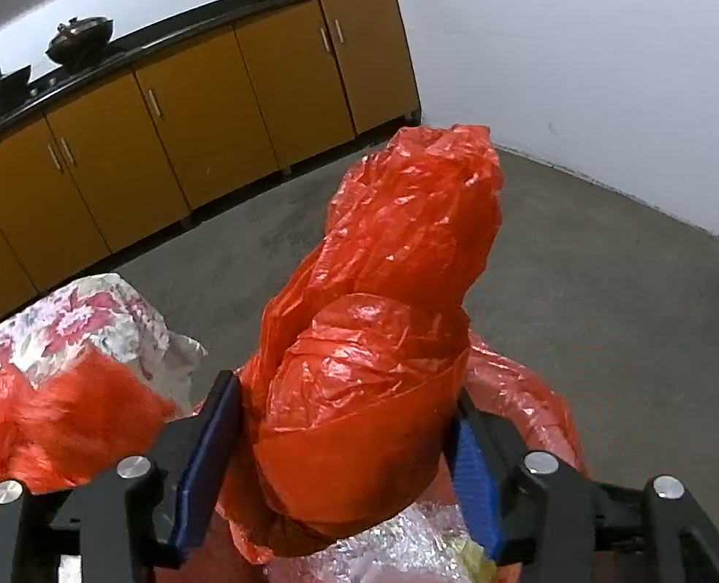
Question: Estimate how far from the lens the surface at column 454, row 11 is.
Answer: It's roughly 146.2 cm from the lens.

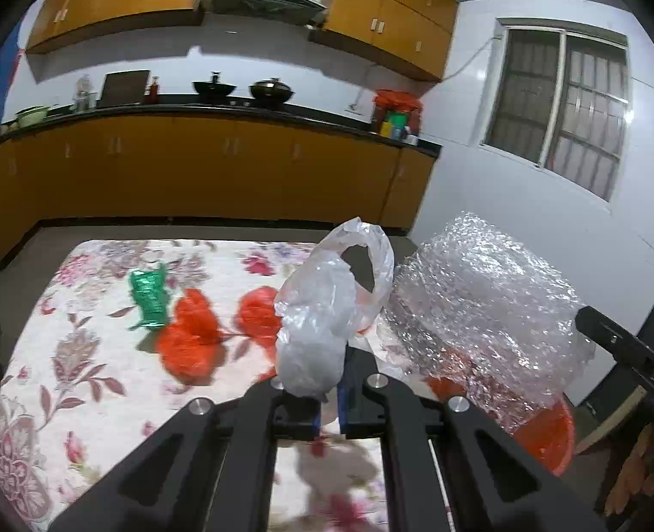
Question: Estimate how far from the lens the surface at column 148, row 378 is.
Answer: It's roughly 21.0 cm from the lens.

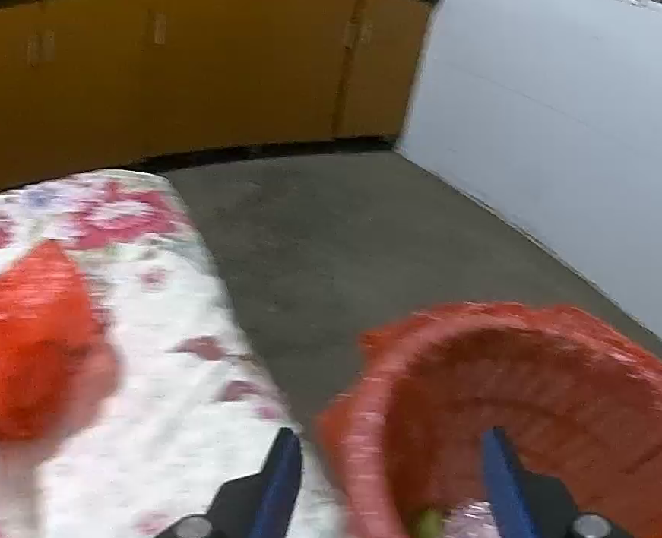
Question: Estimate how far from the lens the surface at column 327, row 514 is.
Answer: It's roughly 18.4 cm from the lens.

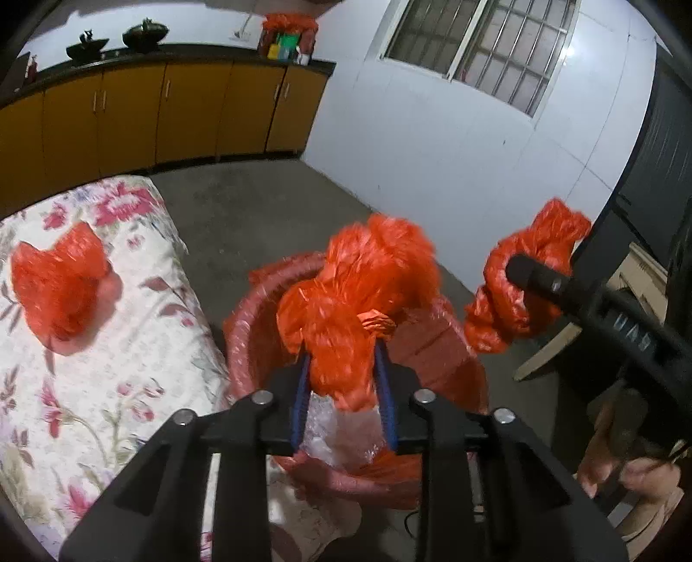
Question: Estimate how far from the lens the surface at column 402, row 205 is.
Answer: It's roughly 152.5 cm from the lens.

